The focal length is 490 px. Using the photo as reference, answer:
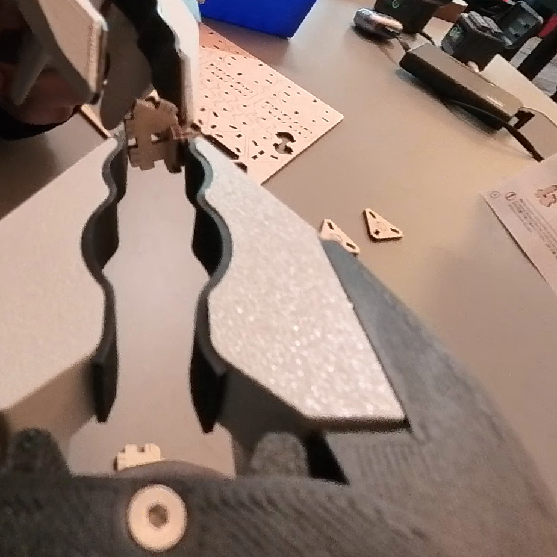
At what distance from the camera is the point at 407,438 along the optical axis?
0.072 m

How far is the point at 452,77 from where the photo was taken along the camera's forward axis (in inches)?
22.16

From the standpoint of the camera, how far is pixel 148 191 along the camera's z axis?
0.274 metres

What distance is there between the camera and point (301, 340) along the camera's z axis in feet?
0.261

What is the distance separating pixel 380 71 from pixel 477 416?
56.0 centimetres

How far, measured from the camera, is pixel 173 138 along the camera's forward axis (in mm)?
137

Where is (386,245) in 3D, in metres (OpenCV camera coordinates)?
(0.066, -0.028, 0.352)

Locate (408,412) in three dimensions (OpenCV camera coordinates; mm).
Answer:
(15, 16, 75)

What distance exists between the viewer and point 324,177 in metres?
0.371

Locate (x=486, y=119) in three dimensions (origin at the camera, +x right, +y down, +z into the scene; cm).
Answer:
(21.8, -18.3, 57.4)

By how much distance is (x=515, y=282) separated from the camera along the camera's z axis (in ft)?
1.292

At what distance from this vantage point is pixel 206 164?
0.114 meters

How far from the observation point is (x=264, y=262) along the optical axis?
0.091 metres

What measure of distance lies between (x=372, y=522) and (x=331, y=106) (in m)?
0.437
